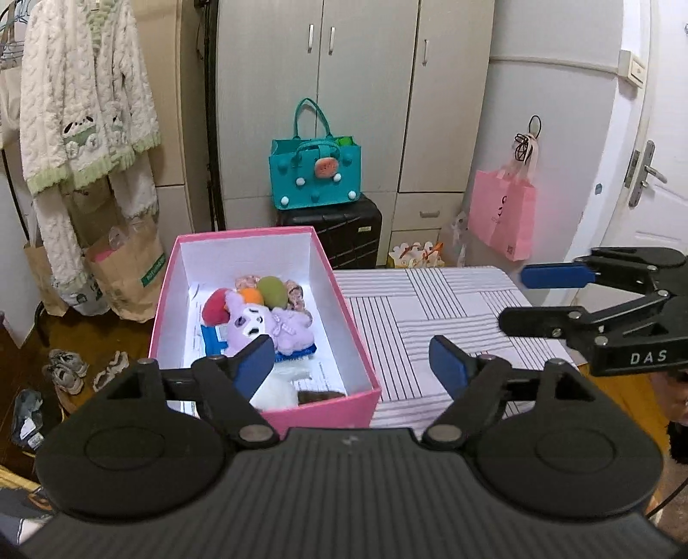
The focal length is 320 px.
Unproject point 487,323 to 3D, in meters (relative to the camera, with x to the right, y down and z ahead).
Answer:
(0.232, 0.095, 0.493)

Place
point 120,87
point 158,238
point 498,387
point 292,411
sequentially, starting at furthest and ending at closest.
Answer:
1. point 158,238
2. point 120,87
3. point 292,411
4. point 498,387

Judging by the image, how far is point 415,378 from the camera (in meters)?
0.40

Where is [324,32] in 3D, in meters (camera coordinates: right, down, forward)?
(-0.080, -0.794, 0.881)

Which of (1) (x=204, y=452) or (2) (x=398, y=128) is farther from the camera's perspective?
(2) (x=398, y=128)

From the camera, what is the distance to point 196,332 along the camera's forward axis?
1.361 feet

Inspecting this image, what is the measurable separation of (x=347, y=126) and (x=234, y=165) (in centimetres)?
43.5

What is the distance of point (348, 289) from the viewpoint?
53.7 cm

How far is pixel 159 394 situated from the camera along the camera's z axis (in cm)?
7.2

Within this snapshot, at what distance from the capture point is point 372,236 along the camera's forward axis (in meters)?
1.14

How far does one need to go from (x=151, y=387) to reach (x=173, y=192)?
133.2 cm

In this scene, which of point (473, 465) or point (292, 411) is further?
point (292, 411)

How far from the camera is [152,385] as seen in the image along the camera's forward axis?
0.249 feet

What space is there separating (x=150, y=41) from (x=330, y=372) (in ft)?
4.09

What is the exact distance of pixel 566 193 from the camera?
0.81 meters

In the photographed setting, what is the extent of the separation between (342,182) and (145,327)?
105.2 centimetres

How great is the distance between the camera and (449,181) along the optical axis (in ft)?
4.43

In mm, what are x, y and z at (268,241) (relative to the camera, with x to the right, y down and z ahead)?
(-115, -36, 463)

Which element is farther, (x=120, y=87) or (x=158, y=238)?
(x=158, y=238)

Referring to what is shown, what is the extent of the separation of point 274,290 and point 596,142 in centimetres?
92.3

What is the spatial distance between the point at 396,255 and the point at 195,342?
1177 mm

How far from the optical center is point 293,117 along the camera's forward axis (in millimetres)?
1039

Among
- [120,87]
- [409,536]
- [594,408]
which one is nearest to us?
[409,536]
